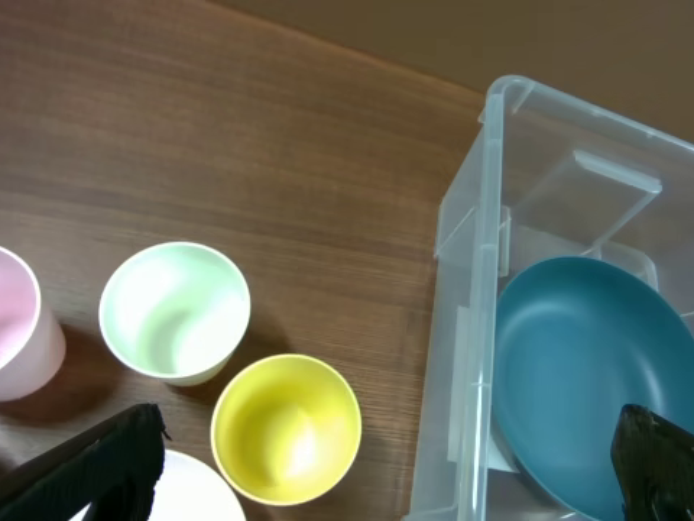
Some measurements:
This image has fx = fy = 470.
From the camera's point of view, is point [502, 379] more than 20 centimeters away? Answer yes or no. Yes.
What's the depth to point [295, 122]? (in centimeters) Its depth is about 44.2 centimeters.
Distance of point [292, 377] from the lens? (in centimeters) I'd say 28.0 centimeters.
